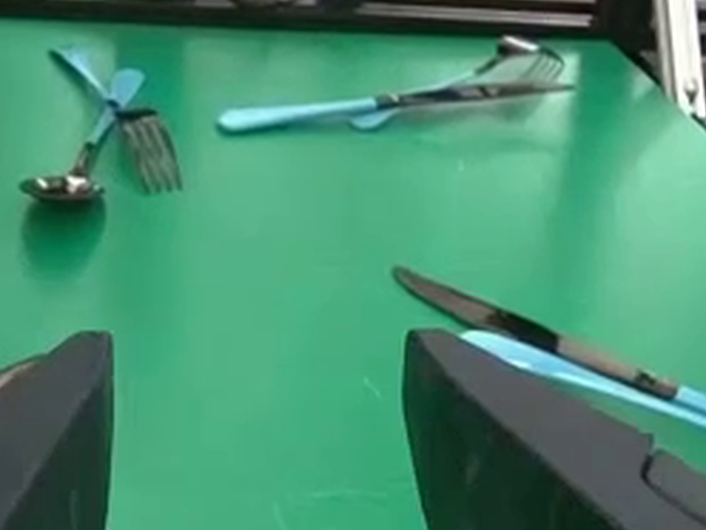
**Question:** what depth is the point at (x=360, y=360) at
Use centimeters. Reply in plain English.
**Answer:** It's roughly 39.9 centimeters from the lens.

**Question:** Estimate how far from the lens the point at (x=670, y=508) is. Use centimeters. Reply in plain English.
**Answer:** It's 7.0 centimeters away.

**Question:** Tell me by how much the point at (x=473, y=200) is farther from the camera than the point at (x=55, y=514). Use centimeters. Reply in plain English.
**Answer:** It's 44.8 centimeters deeper.

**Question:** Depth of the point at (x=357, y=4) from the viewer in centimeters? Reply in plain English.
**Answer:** Depth: 70.5 centimeters.

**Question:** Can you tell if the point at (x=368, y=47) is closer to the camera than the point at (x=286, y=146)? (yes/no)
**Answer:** no

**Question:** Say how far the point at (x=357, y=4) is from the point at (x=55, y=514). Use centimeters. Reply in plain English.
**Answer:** Approximately 67.0 centimeters.

